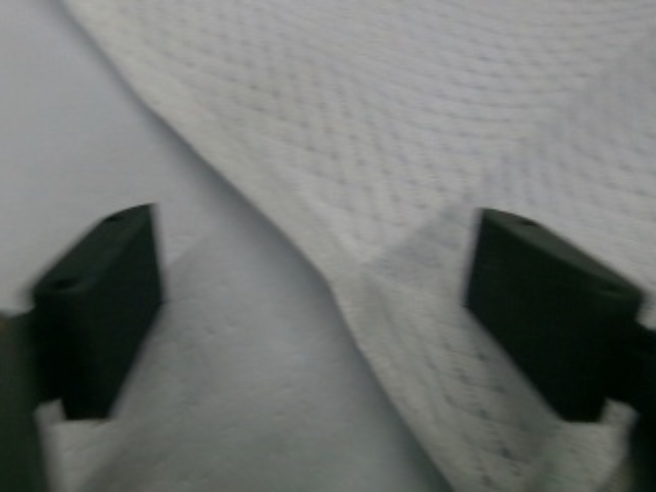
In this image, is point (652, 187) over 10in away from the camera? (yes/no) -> No.
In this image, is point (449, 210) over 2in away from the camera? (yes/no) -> Yes.
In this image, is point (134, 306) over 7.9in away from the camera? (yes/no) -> No.
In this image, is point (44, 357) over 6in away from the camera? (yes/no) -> No.
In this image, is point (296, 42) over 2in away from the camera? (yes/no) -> Yes.
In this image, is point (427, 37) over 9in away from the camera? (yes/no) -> No.
